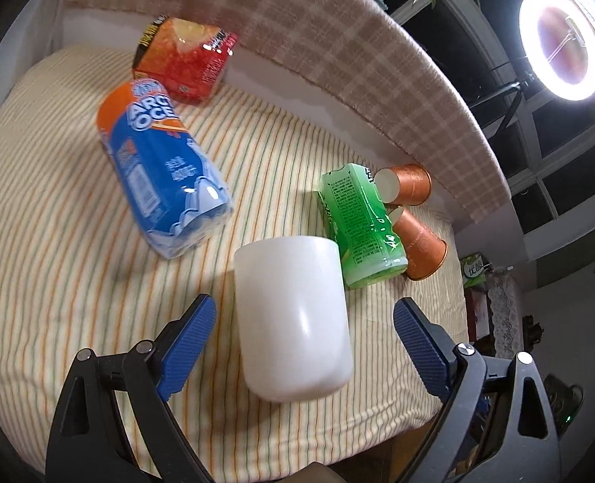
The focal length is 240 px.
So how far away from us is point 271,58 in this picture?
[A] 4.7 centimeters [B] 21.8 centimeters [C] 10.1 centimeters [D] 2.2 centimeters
B
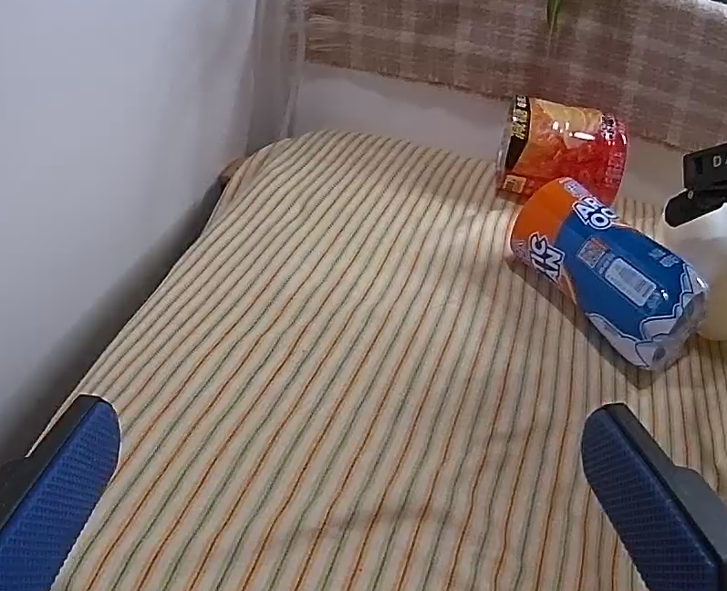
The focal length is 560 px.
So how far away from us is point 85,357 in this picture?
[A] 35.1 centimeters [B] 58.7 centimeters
A
